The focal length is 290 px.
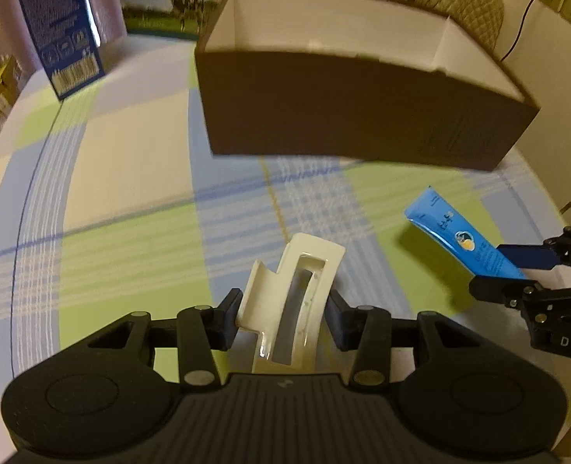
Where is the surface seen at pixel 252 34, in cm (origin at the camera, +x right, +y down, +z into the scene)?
(-5.1, -30.3, 36.9)

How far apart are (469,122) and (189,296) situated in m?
0.302

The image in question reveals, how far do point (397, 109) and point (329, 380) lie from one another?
9.25 inches

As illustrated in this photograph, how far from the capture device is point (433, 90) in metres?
0.203

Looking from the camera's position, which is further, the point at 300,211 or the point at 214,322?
the point at 300,211

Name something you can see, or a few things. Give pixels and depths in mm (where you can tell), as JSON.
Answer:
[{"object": "table", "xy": [128, 180], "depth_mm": 262}, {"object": "cream plastic holder", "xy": [293, 285]}]

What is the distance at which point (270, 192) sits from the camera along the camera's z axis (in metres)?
0.264

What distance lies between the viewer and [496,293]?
149mm

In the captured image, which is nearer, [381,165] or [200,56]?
[200,56]

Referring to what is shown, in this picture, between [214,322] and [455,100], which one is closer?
[214,322]

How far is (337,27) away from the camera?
1.176 feet

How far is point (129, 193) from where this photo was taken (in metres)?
0.255

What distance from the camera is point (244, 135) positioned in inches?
10.06

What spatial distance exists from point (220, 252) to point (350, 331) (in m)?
0.152

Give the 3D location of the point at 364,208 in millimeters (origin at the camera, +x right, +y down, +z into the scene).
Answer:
(73, -21, 261)

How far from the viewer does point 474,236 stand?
7.37 inches

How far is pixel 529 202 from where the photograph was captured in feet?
0.921

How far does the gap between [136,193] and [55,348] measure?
0.169 metres
